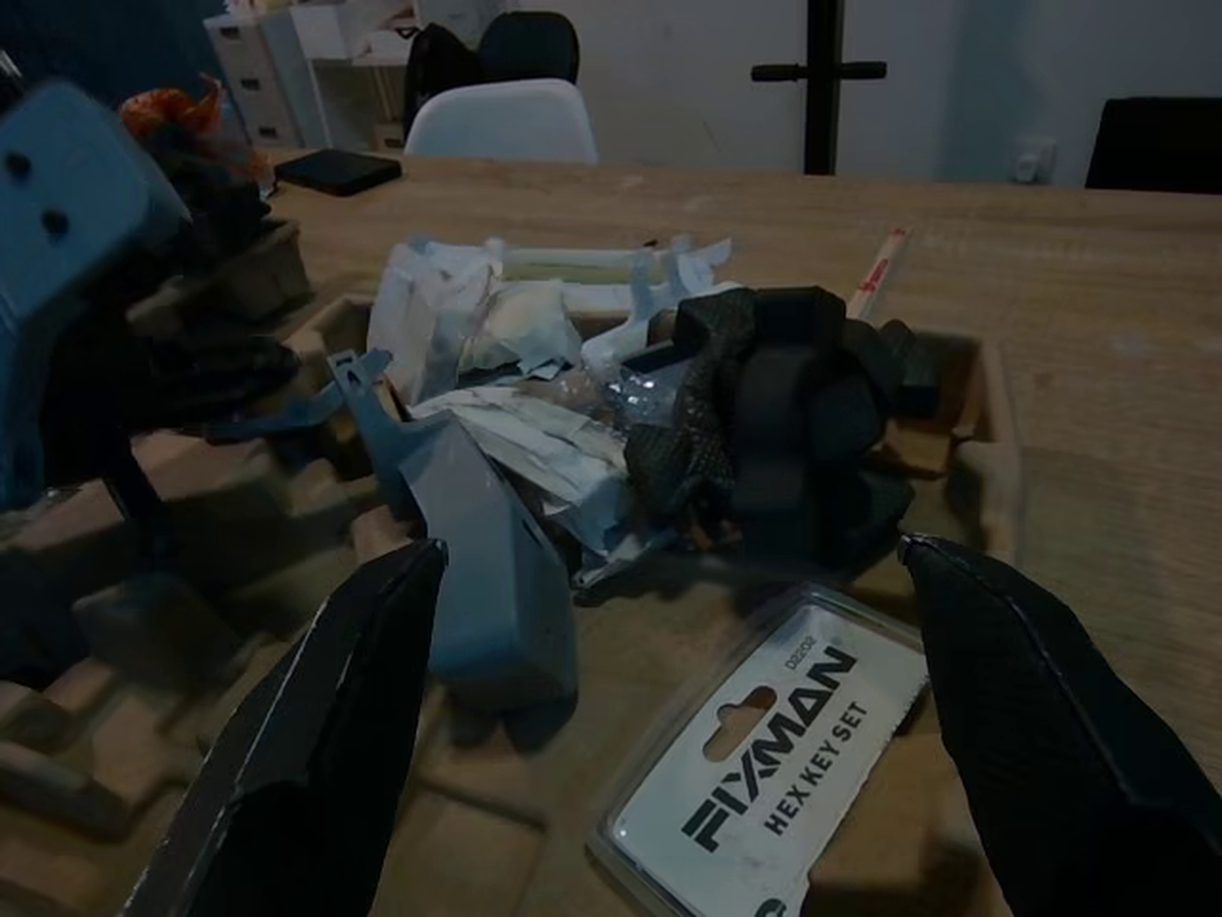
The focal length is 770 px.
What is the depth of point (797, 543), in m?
0.22
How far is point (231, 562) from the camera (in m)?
0.28
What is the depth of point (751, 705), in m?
0.20
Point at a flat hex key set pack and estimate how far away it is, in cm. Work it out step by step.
Pixel: (776, 755)
Edge pixels: (690, 720), (848, 808)
Apparent size = √((848 - 690)² + (808 - 720)²) = 181 px
Real size ≈ 4.4 cm
Depth = focal length × real size / apparent size = 770 × 4.4 / 181 = 18.7 cm
